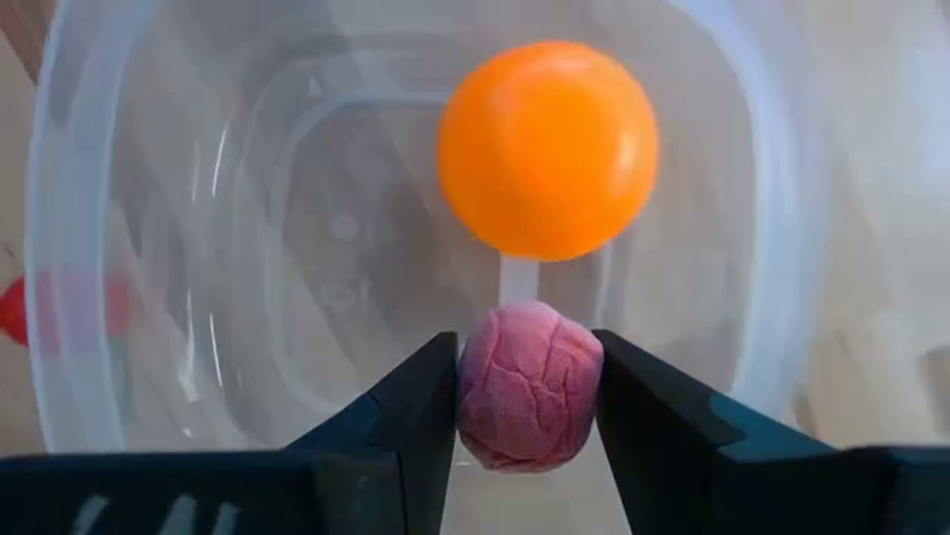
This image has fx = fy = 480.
Can you tell whether the orange ball is broader than 0.08 m? no
In terms of depth, which comes first from the camera: the tupperware or the orange ball? orange ball
